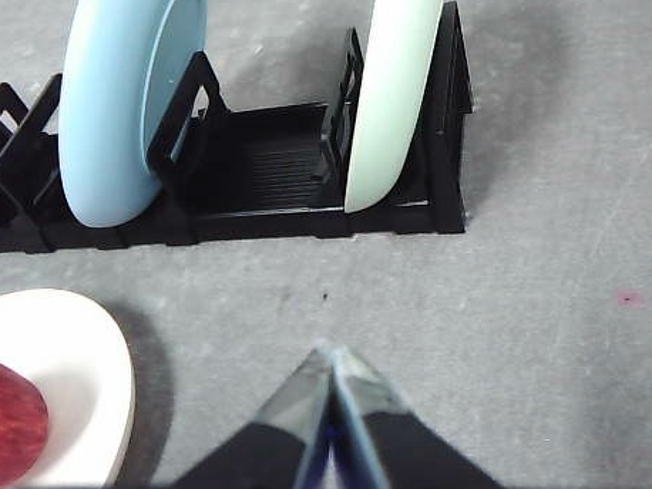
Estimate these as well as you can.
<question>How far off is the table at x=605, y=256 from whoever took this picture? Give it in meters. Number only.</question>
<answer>0.342</answer>
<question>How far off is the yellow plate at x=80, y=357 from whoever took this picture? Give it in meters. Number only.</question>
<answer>0.394</answer>
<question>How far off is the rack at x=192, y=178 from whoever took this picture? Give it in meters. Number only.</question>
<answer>0.448</answer>
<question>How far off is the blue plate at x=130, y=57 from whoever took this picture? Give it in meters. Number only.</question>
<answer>0.327</answer>
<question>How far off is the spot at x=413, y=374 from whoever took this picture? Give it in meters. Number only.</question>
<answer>0.334</answer>
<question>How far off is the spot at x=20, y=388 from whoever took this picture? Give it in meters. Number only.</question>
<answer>0.353</answer>
